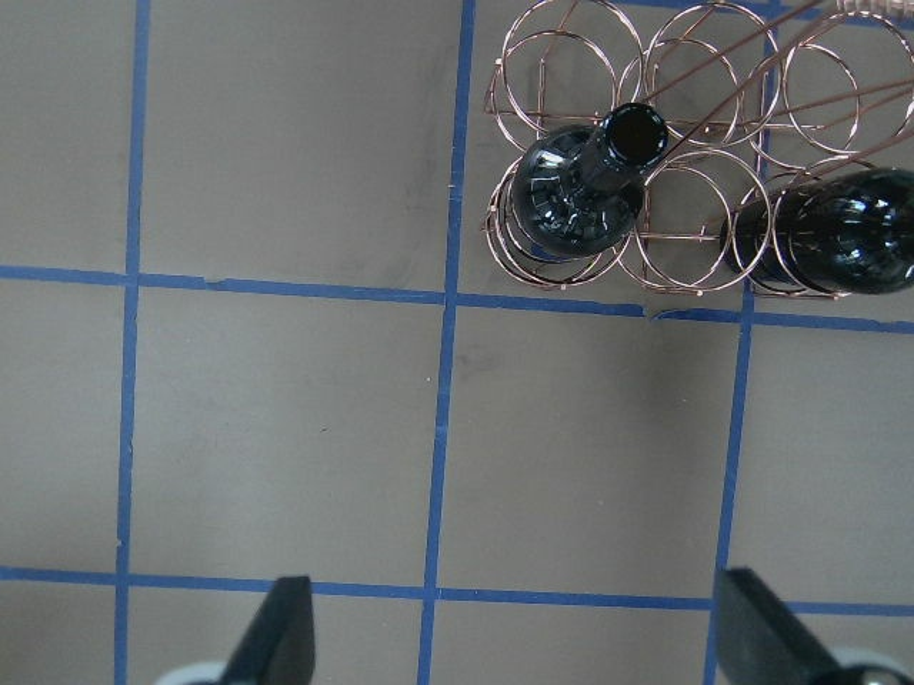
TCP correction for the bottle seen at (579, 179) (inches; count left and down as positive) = -1.8, -4.8
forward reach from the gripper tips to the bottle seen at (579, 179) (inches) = 6.9
